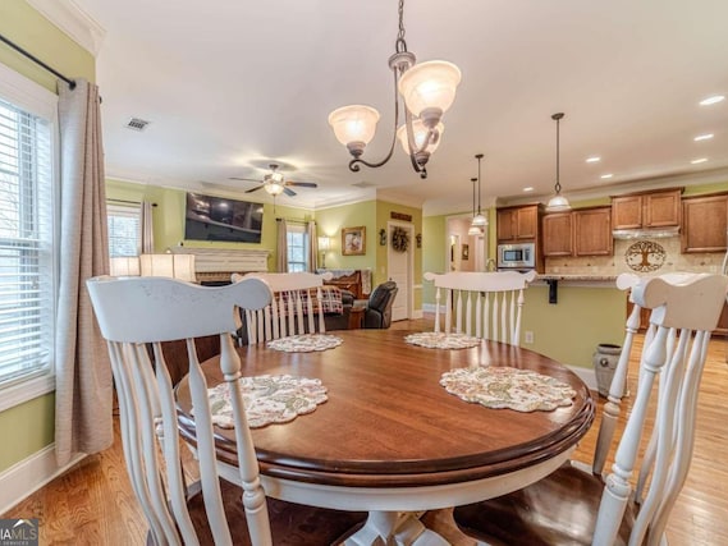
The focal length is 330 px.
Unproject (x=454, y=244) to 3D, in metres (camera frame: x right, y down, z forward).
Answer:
(2.39, -0.74, 8.74)

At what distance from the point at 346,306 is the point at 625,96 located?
10.6ft

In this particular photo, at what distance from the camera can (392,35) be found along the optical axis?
2.07 m

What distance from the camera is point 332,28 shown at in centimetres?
203

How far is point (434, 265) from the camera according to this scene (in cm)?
806

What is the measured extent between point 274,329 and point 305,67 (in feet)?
6.27

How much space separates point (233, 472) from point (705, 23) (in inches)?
128

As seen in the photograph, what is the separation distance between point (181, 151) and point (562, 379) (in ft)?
15.8

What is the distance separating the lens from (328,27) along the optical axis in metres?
2.02

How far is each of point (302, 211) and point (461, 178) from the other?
3.72m

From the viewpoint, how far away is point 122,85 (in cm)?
271

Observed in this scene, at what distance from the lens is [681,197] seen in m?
5.25

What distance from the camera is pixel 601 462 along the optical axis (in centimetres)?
104

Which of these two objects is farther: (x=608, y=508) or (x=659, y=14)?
(x=659, y=14)

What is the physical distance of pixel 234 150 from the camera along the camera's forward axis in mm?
4221

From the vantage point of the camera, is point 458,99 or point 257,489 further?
point 458,99

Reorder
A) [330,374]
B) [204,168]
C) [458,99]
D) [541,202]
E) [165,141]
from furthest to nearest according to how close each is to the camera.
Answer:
1. [541,202]
2. [204,168]
3. [165,141]
4. [458,99]
5. [330,374]

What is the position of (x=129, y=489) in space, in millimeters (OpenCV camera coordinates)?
(-1225, 1132, 1750)

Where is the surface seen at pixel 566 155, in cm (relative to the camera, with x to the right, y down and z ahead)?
(264, -153, 432)

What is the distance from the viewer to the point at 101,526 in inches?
57.6

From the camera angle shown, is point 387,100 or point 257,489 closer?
point 257,489

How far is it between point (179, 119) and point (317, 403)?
11.6ft

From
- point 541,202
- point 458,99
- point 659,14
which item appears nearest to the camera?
point 659,14
